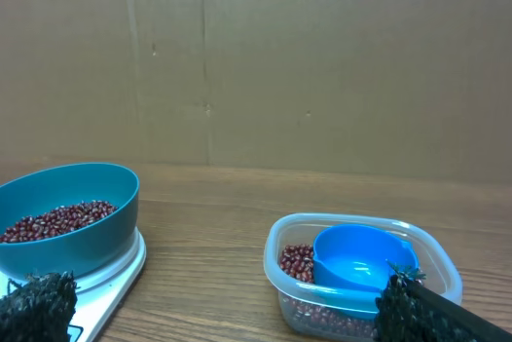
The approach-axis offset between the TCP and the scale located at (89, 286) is 162 millimetres.
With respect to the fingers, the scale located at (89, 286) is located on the left.
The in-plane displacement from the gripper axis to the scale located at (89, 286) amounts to 141 millimetres to the left and 158 millimetres down.
